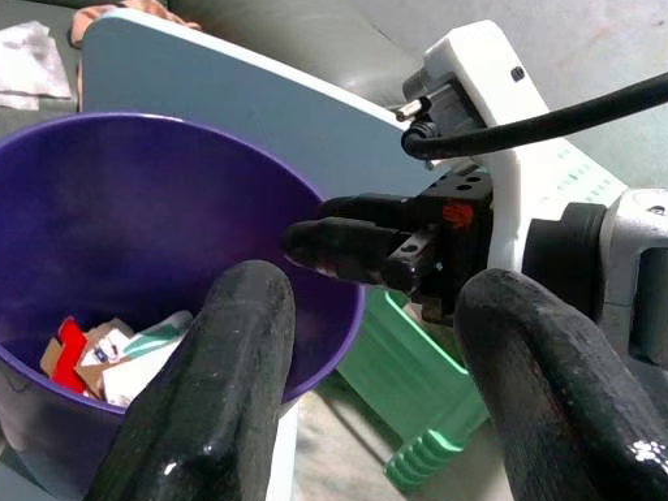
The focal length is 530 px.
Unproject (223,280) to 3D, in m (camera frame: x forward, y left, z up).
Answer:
(0.090, 0.019, -0.005)

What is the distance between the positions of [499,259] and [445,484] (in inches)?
37.63

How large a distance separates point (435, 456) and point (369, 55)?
2.188ft

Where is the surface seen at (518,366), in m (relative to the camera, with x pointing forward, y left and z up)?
(0.076, -0.027, -0.017)

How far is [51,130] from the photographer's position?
1.283 feet

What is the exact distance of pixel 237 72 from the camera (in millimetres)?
487

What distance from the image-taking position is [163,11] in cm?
89.2

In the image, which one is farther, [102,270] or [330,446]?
[330,446]

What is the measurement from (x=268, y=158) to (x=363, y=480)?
27.04 inches

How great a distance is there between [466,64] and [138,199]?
1.323 ft

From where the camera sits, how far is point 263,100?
19.76 inches

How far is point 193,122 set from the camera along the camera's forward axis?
18.32 inches

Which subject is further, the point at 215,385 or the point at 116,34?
the point at 116,34

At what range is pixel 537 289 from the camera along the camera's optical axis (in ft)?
0.277

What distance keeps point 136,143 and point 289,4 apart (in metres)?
0.536

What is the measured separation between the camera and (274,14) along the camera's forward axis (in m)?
0.861

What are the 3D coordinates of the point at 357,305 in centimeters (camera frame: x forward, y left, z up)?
(40.8, -1.9, -4.2)

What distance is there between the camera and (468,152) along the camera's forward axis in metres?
0.146

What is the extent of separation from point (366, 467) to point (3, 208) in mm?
781

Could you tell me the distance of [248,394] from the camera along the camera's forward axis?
6.3cm

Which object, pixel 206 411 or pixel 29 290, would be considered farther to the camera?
pixel 29 290

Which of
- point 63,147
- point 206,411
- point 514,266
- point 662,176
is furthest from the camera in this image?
point 662,176

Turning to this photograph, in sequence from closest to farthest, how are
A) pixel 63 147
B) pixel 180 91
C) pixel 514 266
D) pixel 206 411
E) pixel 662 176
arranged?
1. pixel 206 411
2. pixel 514 266
3. pixel 63 147
4. pixel 180 91
5. pixel 662 176
